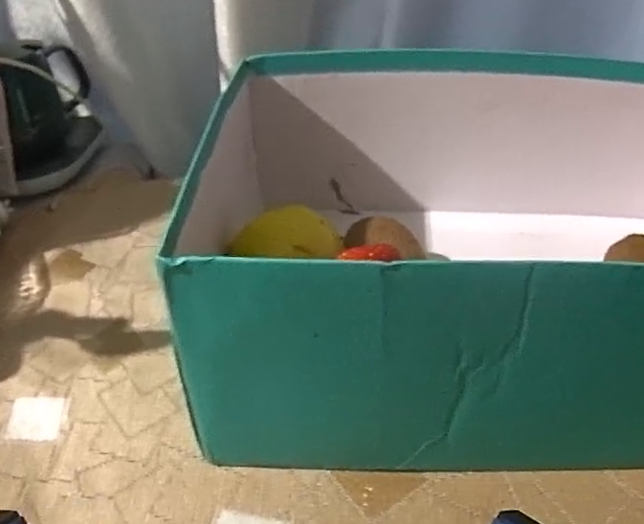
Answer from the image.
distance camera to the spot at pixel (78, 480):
0.299 metres
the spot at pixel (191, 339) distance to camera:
0.258 metres
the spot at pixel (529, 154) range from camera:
0.427 metres
